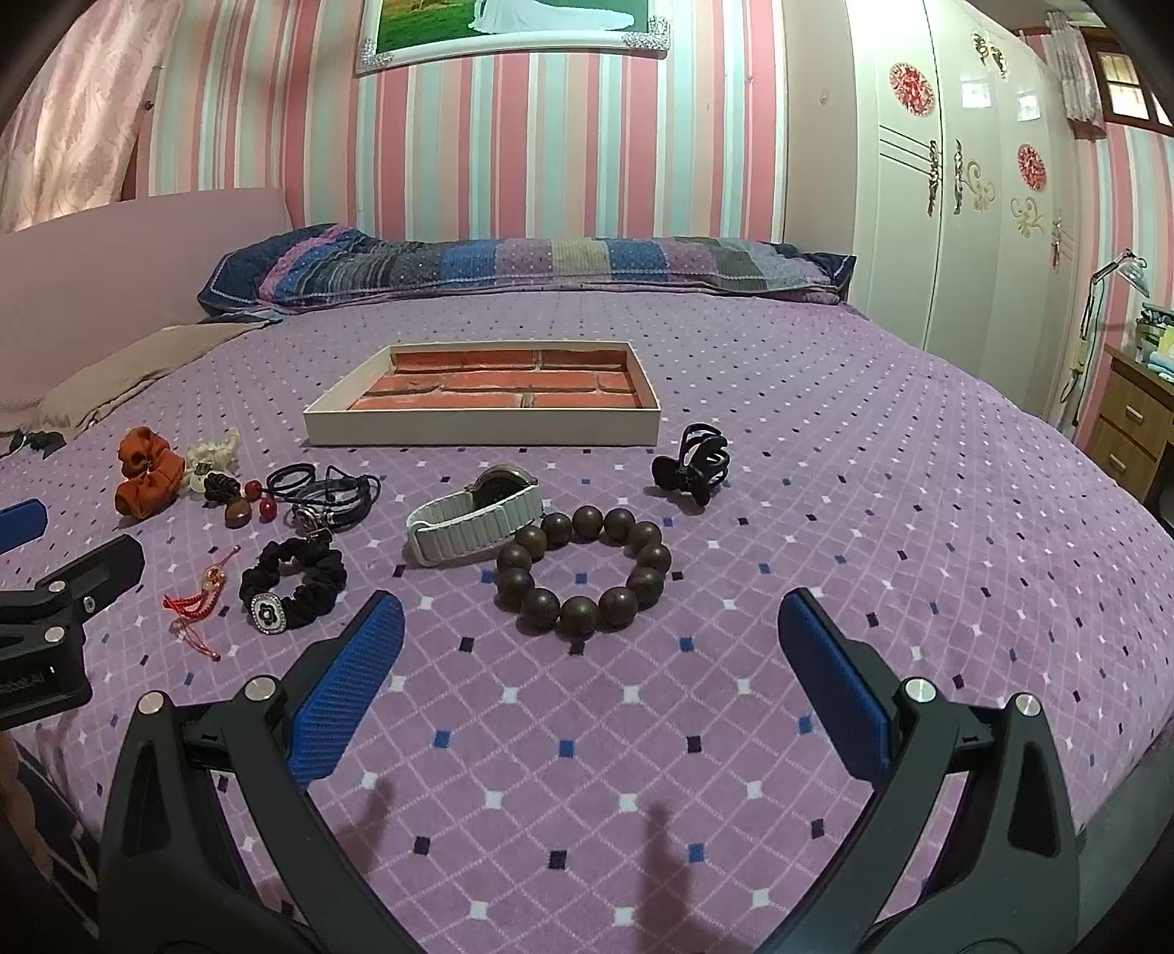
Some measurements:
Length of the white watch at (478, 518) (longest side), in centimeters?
around 8.5 centimeters

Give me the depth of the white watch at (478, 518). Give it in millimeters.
around 246 millimeters

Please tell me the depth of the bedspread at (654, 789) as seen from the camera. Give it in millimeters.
around 147 millimeters

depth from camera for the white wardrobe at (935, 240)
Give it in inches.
around 44.1 inches

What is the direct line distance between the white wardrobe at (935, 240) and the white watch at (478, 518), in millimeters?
around 1801 millimeters

